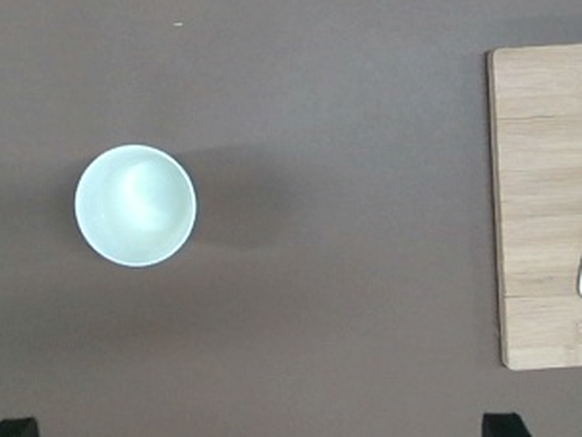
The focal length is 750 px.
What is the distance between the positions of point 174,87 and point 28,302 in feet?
0.632

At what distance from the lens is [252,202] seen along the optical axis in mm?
557

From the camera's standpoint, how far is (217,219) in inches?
21.99

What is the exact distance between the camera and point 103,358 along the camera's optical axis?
0.569m

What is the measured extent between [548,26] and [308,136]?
0.648 ft

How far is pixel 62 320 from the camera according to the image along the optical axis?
0.566 meters

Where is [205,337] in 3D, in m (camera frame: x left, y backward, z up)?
(0.063, -0.568, -0.087)

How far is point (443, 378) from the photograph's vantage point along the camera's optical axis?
0.572 meters

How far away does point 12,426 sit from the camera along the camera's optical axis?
147 millimetres

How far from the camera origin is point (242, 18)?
542 mm

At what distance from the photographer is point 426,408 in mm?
574

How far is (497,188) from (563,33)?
0.416 ft

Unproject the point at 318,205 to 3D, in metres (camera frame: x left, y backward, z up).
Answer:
(-0.020, -0.558, 0.010)

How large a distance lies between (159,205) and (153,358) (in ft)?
0.375

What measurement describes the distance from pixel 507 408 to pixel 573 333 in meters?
0.076

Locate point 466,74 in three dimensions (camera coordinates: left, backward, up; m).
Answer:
(-0.131, -0.547, 0.108)

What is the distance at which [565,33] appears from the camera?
0.544m

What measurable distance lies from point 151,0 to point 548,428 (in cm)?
43.7
